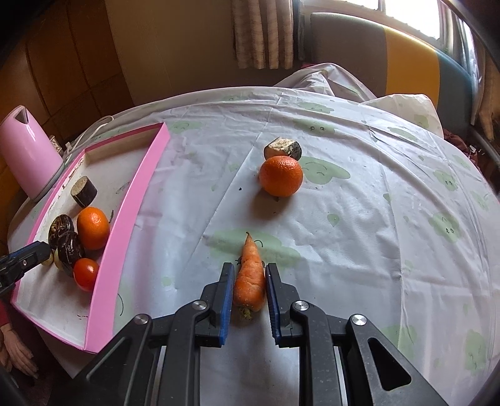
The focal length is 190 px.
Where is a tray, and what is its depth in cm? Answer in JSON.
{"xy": [120, 164], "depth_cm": 24.0}
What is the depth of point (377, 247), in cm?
13.4
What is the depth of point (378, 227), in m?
0.146
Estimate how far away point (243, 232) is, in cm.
15.6
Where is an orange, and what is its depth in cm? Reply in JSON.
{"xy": [280, 175], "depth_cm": 15.7}
